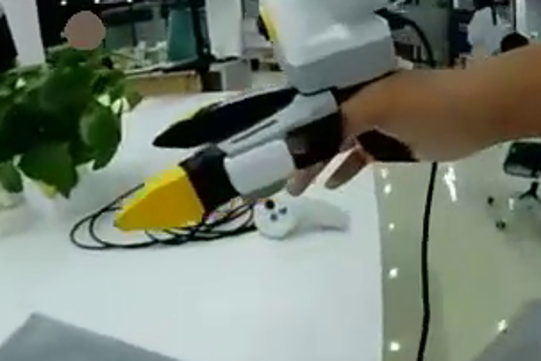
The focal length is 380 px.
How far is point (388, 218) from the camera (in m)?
2.214
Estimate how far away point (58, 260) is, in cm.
51.9
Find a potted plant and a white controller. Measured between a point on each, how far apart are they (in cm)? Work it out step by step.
Potted plant: pixel (49, 124), depth ≈ 54.8 cm
White controller: pixel (284, 217), depth ≈ 51.3 cm
Difference across the image ≈ 39.0 cm
Depth difference = 54.8 - 51.3 = 3.5 cm
Distance = √(difference across the image² + depth difference²) = √(39.0² + 3.5²) = 39.2 cm
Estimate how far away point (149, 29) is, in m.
4.580
